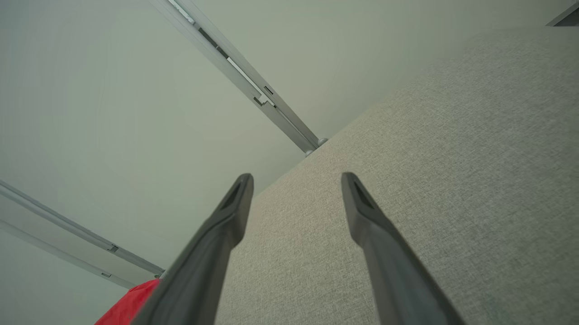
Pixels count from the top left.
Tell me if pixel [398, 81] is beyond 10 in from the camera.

Yes

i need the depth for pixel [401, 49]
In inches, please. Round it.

24

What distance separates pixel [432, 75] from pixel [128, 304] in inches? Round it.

27

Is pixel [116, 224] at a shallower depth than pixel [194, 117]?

No

